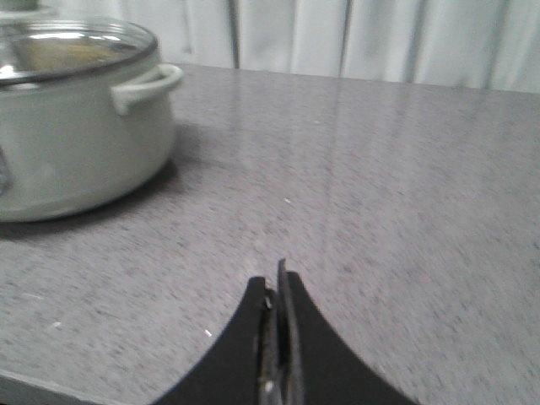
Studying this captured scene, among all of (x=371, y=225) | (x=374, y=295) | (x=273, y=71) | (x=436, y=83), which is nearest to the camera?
(x=374, y=295)

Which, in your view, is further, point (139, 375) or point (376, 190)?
point (376, 190)

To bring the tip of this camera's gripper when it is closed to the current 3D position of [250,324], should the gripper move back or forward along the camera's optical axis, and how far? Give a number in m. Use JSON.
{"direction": "back", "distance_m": 0.030}

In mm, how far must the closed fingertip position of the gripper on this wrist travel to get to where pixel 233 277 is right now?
218

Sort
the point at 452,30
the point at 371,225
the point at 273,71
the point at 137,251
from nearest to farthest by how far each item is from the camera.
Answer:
the point at 137,251 < the point at 371,225 < the point at 452,30 < the point at 273,71

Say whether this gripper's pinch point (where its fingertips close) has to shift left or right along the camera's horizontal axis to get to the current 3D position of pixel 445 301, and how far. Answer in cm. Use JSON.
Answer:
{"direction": "right", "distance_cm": 12.8}

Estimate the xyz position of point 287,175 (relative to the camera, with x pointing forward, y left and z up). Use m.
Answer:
(0.458, -0.022, 0.019)

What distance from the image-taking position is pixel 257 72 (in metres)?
0.762

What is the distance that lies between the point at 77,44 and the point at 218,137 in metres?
0.193

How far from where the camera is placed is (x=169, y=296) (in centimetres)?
31.3

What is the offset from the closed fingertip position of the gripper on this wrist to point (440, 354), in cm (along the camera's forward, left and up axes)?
(15.5, -10.9, -7.3)

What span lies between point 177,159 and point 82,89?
0.563ft

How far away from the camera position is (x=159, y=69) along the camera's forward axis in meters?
0.395

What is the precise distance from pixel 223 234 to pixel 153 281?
7.5 centimetres

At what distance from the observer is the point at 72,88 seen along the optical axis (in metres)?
0.324

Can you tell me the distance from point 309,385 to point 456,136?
543 millimetres

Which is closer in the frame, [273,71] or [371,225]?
[371,225]

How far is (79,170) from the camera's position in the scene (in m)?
0.354

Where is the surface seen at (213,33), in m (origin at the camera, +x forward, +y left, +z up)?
(0.760, 0.099, 0.290)

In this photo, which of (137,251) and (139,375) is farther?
(137,251)

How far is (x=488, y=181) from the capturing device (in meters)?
0.448

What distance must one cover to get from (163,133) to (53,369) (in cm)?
23.4

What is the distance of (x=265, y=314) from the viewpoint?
91 mm

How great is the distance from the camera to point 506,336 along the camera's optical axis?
283mm

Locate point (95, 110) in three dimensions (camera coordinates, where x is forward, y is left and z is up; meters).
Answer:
(0.342, 0.140, 0.068)

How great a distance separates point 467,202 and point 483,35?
1.222 feet

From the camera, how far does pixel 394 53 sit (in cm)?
70.3
